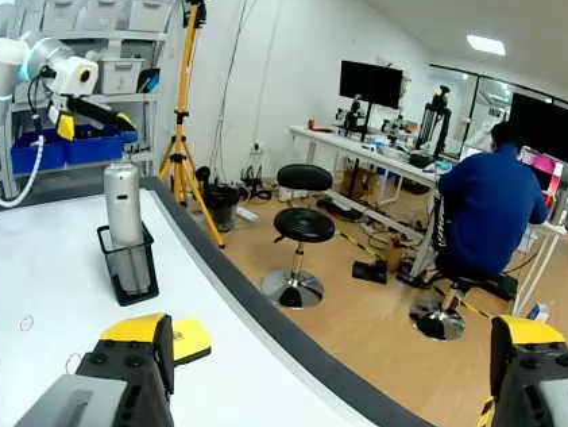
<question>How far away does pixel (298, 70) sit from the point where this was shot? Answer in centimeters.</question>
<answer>The distance between the lens and pixel (298, 70) is 302 centimeters.</answer>
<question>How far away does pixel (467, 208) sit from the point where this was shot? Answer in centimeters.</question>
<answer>The distance between the lens and pixel (467, 208) is 111 centimeters.</answer>
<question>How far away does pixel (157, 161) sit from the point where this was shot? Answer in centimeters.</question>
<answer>The distance between the lens and pixel (157, 161) is 212 centimeters.</answer>
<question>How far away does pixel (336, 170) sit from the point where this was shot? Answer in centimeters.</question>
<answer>The distance between the lens and pixel (336, 170) is 403 centimeters.</answer>
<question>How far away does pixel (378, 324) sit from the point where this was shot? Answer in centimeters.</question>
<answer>The distance between the lens and pixel (378, 324) is 144 centimeters.</answer>
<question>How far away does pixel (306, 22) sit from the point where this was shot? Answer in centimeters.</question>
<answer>The distance between the lens and pixel (306, 22) is 278 centimeters.</answer>
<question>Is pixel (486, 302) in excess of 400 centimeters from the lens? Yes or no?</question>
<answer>No</answer>
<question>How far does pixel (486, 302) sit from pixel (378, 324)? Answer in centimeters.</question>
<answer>distance from pixel (378, 324) to pixel (486, 302) is roughly 94 centimeters</answer>
